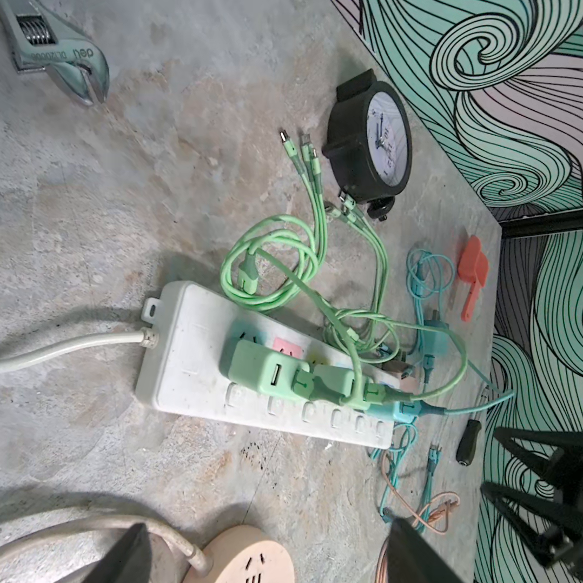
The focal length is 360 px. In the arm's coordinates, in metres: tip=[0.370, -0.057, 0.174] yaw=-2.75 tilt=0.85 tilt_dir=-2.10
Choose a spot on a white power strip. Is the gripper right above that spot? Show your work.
White power strip: at (200, 323)
Spot straight below the gripper: (79, 425)
Gap right in the picture ≈ 0.063 m
Gap up in the picture ≈ 0.056 m
Picture right, in the arm's axes = (cos(yaw), sin(yaw)) = (cos(-2.75), sin(-2.75)) = (-0.924, -0.382)
Picture up, in the arm's axes = (-sin(yaw), cos(yaw)) = (0.382, -0.924)
Move = gap right · picture right + gap up · picture up = 0.063 · (-0.924, -0.382) + 0.056 · (0.382, -0.924) = (-0.037, -0.076) m
New position = tip + move = (0.370, -0.057) + (-0.037, -0.076) = (0.333, -0.133) m
Length of the move = √((-0.037)² + (-0.076)²) = 0.085 m
Lined up (within 0.02 m)? 0.085 ≥ 0.02, so no
